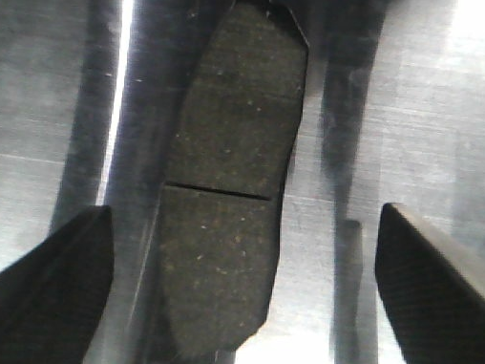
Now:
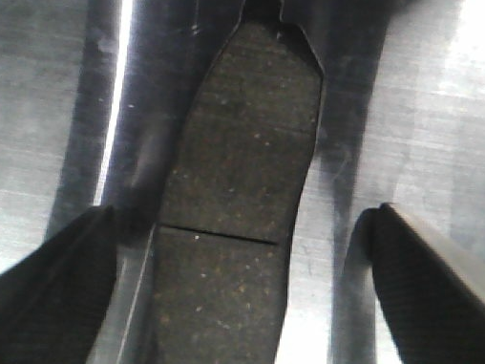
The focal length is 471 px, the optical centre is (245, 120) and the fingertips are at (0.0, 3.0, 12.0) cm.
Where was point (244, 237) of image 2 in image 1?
[239, 192]
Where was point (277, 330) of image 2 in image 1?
[270, 275]
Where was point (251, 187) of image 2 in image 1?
[245, 148]
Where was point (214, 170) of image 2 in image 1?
[212, 133]
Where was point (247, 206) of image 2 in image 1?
[242, 165]
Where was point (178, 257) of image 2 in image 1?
[180, 211]
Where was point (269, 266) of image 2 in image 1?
[262, 218]
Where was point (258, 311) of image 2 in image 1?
[252, 259]
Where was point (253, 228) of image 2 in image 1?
[247, 185]
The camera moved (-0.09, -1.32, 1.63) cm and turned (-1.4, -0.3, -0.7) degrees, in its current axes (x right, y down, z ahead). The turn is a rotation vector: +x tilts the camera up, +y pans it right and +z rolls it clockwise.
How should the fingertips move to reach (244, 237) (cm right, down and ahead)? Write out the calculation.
Same point in image 1: (239, 192)
Lens distortion: small
Corrected for the turn = (239, 192) rotated by (1.4, 0.3, 0.7) degrees = (241, 180)
Parallax in y = 180 − 237 = -57 px
Pixels from centre = 180 − 120 = 60 px
Depth = (focal length × move down − pixels from centre × move ahead) ÷ parallax = (471 × (-1.32) − 60 × 1.63) ÷ (-57) = (-621.72 − 97.8) ÷ (-57) = -719.52 ÷ (-57) = 12.6 cm
Right of the camera = (x − centre x) × depth ÷ focal length = (244 − 245) × 12.6 ÷ 471 = 0.0 cm
Down from the camera = (y − centre y) × depth ÷ focal length = (237 − 120) × 12.6 ÷ 471 = 3.1 cm
Offset = (right, down, depth) − fingertips = (0.0, 3.1, 12.6) − (0.0, 3.0, 12.0) = (0.0, 0.1, 0.6) cm
Between the fingers? yes
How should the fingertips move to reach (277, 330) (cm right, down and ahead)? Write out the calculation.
Same point in image 1: (270, 275)
Lens distortion: small
Corrected for the turn = (270, 275) rotated by (1.4, 0.3, 0.7) degrees = (270, 263)
Parallax in y = 263 − 330 = -67 px
Pixels from centre = 263 − 120 = 143 px
Depth = (focal length × move down − pixels from centre × move ahead) ÷ parallax = (471 × (-1.32) − 143 × 1.63) ÷ (-67) = (-621.72 − 233.09) ÷ (-67) = -854.81 ÷ (-67) = 12.8 cm
Right of the camera = (x − centre x) × depth ÷ focal length = (277 − 245) × 12.8 ÷ 471 = 0.9 cm
Down from the camera = (y − centre y) × depth ÷ focal length = (330 − 120) × 12.8 ÷ 471 = 5.7 cm
Offset = (right, down, depth) − fingertips = (0.9, 5.7, 12.8) − (0.0, 3.0, 12.0) = (0.9, 2.7, 0.8) cm
Between the fingers? no
